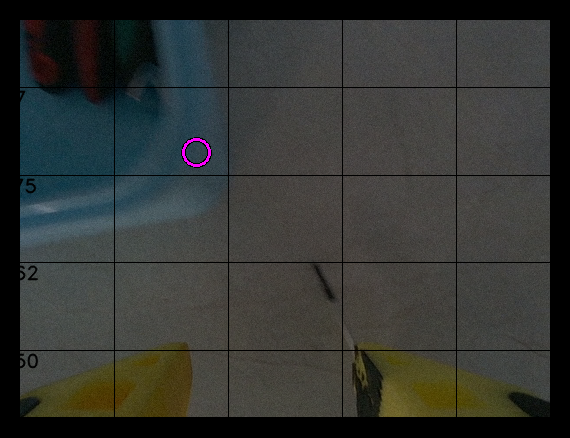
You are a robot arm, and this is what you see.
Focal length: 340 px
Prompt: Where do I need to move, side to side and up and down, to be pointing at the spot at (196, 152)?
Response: Pointing the fingers straight at the spot at (196, 152) calls for a shift of 0.016 m to the left and 0.055 m up.

